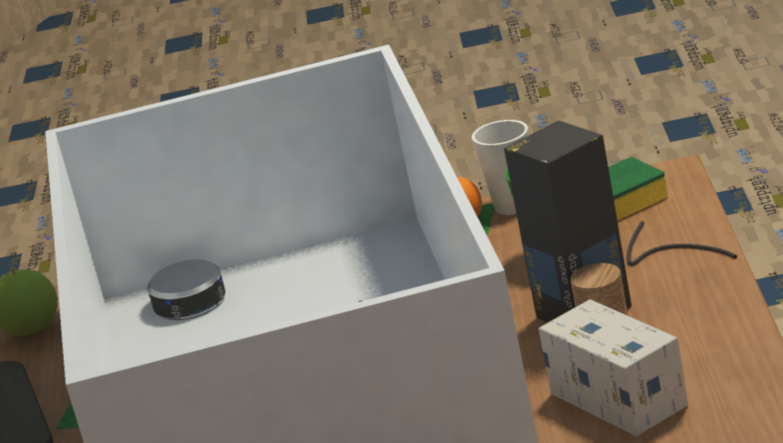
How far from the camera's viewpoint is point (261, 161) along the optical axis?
2.490 metres

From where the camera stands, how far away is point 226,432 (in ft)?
6.403

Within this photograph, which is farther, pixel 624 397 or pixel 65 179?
pixel 65 179

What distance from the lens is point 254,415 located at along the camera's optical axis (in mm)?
1949

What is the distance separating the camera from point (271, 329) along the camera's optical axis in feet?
6.297

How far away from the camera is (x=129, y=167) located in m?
2.466

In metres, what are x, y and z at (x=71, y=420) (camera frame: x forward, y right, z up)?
(2.295, -0.339, -0.211)

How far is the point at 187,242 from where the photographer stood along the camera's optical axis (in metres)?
2.516

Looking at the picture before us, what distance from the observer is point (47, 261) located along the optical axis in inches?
176.56

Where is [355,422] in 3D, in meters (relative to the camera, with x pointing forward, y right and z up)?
(1.971, -0.032, -0.182)

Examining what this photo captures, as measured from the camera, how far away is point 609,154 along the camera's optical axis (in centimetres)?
441.3

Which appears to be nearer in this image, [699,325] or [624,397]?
[624,397]

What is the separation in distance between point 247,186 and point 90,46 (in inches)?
124.77

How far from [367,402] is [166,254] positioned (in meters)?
0.616

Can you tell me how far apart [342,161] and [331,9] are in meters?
3.007

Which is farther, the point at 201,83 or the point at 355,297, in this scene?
the point at 201,83

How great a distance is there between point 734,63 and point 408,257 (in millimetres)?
2372
